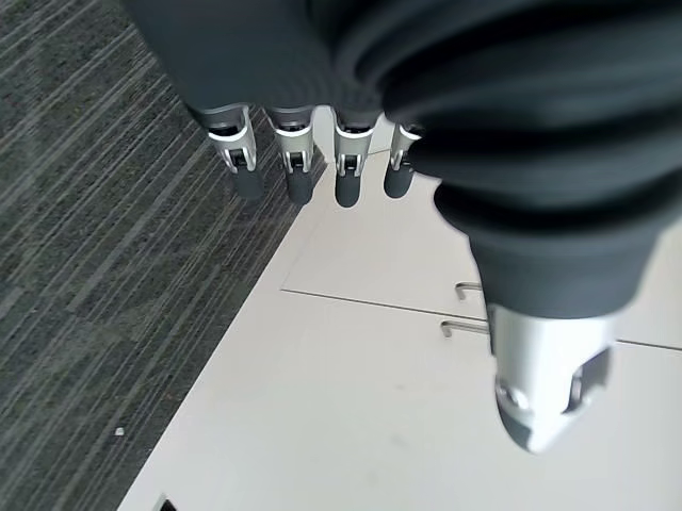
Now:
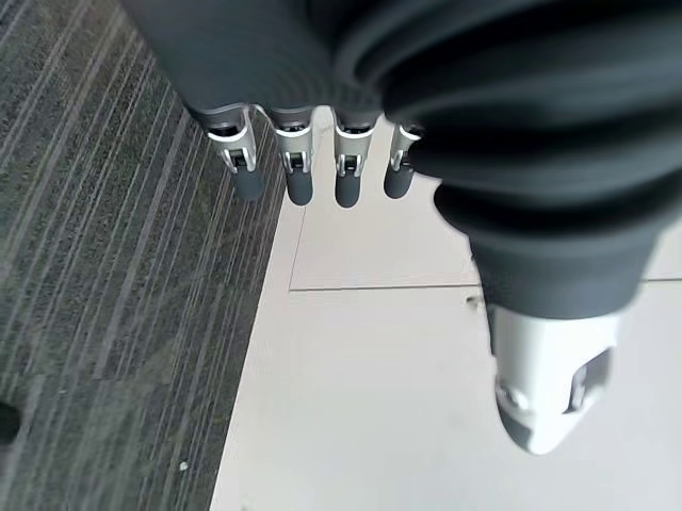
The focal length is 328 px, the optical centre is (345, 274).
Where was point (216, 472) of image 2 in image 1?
[150, 450]
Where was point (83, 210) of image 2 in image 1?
[117, 155]
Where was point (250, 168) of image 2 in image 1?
on the gripper
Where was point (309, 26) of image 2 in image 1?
on the gripper
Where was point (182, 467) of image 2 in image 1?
[118, 433]
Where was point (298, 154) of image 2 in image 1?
on the gripper
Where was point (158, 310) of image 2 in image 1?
[151, 267]
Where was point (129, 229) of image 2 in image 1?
[151, 186]
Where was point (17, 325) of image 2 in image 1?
[17, 234]
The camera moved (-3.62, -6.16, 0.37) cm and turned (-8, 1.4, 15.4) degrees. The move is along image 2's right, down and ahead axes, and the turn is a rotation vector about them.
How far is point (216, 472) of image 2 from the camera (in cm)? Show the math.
In image 1: (150, 450)
Lens distortion: small
With the camera's turn undone = (150, 450) rotated by (8, -1.4, -15.4) degrees = (198, 440)
Disparity in y = 440 - 472 = -32 px
Pixels from centre = 440 - 274 = 166 px
Depth = (focal length * move down - pixels from centre * move ahead) / disparity = (328 * (-6.16) - 166 * 0.37) / (-32) = (-2020.48 - 61.42) / (-32) = -2081.9 / (-32) = 65.1 cm
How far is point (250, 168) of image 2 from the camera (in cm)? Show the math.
In image 1: it moves with the camera, so can't triangulate
Depth by eye: about 14.9 cm
